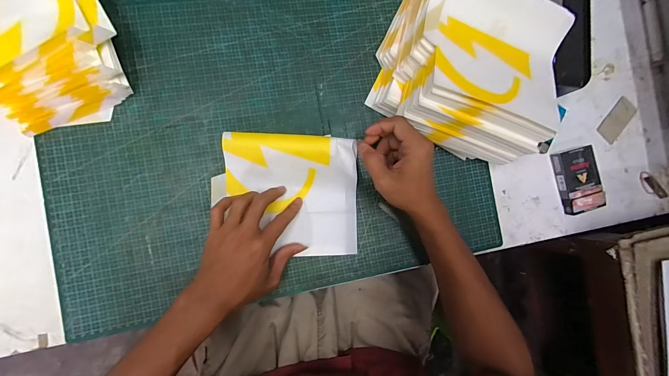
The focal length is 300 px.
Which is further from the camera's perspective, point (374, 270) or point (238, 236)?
point (374, 270)

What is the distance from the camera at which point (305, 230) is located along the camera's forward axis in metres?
0.407

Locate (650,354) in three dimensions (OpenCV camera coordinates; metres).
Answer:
(0.408, 0.215, 0.387)

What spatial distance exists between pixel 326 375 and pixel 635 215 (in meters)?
0.566

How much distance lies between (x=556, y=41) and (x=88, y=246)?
665 mm

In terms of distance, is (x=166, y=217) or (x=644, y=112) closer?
(x=166, y=217)

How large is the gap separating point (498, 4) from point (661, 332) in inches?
18.72

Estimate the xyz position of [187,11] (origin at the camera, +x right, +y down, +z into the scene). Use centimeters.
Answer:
(-19.4, -23.3, 39.5)

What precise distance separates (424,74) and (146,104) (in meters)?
0.351

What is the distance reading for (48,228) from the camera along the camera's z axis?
0.363 m

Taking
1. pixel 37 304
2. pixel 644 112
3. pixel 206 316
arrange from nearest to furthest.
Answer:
pixel 206 316 < pixel 37 304 < pixel 644 112

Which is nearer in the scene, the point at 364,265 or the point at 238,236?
the point at 238,236

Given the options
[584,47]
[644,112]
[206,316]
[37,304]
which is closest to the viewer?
[206,316]

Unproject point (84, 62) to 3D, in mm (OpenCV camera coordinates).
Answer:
(-274, -137, 329)

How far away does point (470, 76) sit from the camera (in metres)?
0.357

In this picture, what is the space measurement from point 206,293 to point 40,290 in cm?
21.3

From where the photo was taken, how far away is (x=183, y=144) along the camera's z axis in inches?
15.33

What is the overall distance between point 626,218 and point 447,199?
1.071 feet

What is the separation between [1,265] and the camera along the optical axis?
35.8 cm

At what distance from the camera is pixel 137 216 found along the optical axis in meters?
0.379

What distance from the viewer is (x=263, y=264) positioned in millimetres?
347

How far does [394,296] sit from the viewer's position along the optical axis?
530 mm

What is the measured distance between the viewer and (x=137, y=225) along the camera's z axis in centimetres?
37.9
